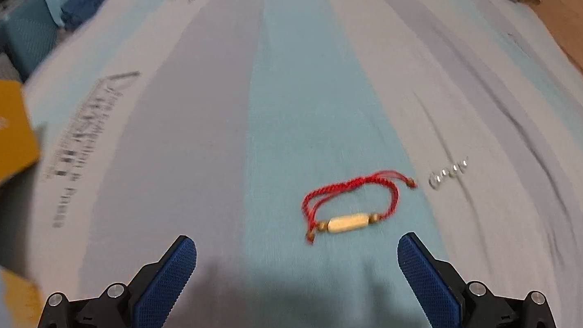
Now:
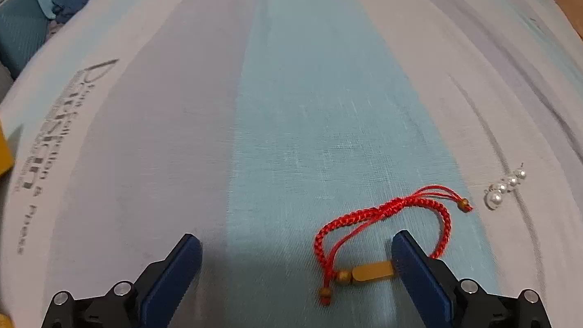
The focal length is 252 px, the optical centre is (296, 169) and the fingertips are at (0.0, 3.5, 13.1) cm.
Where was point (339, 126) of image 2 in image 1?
[321, 129]
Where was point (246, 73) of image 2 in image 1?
[252, 90]
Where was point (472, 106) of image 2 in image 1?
[426, 114]
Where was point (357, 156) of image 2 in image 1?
[333, 149]
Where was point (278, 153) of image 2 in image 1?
[277, 147]
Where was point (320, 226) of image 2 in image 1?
[305, 194]
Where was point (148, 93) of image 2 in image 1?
[174, 103]
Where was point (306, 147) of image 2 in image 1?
[298, 143]
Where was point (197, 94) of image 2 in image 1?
[215, 106]
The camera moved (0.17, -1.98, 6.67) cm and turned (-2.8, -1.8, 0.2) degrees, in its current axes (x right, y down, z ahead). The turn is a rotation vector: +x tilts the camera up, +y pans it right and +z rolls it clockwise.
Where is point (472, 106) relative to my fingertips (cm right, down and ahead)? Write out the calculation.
Same point in image 1: (426, 114)
Lens distortion: too large to triangulate
Depth by eye ≈ 17.5 cm
Right of the camera ≈ 15.3 cm
Down from the camera ≈ -5.5 cm
Offset = (right, down, depth) - fingertips = (15.3, -5.5, 17.5) - (0.0, 3.5, 13.1) = (15.3, -9.0, 4.4) cm
Is that point where the fingertips would close? no
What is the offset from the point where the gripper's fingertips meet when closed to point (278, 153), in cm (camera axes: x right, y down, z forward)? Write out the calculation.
Same point in image 1: (277, 147)
Lens distortion: small
Without the rotation = (277, 147) rotated by (2.8, 1.8, -0.2) degrees = (285, 135)
Shift in y = 135 - 153 = -18 px
Pixels from centre = 135 - 169 = -34 px
Depth = (focal length · move down - pixels from centre · move ahead) / shift = (252 · (-1.98) - (-34) · 6.67) / (-18) = (-498.96 - (-226.78)) / (-18) = -272.18 / (-18) = 15.1 cm
Right of the camera = (x - centre x) · depth / focal length = (278 - 296) · 15.1 / 252 = -1.1 cm
Down from the camera = (y - centre y) · depth / focal length = (153 - 169) · 15.1 / 252 = -1.0 cm
Offset = (right, down, depth) - fingertips = (-1.1, -1.0, 15.1) - (0.0, 3.5, 13.1) = (-1.1, -4.5, 2.0) cm
Is that point where the fingertips would close? no
